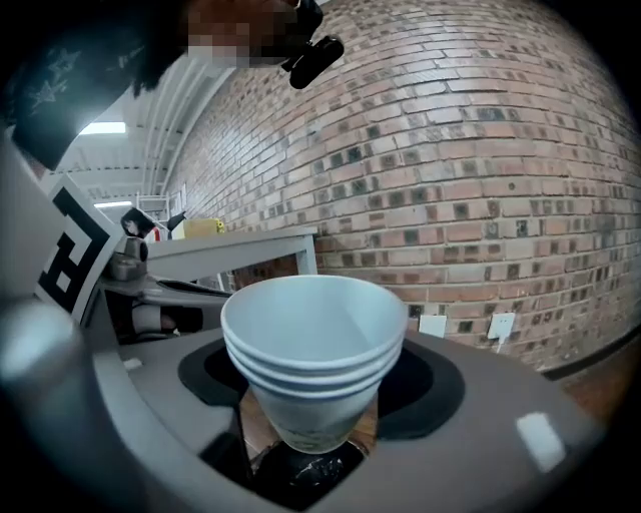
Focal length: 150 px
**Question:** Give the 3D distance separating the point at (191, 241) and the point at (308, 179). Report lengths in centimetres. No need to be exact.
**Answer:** 46 centimetres.

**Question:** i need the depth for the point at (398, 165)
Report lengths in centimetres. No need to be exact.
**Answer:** 38 centimetres.

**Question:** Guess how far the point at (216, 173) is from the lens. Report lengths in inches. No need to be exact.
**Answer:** 36 inches.

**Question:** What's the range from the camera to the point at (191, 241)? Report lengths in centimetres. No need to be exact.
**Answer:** 20 centimetres.

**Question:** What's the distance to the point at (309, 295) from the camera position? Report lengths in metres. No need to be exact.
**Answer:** 0.10 metres.

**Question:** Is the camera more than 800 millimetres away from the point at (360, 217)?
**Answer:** No.

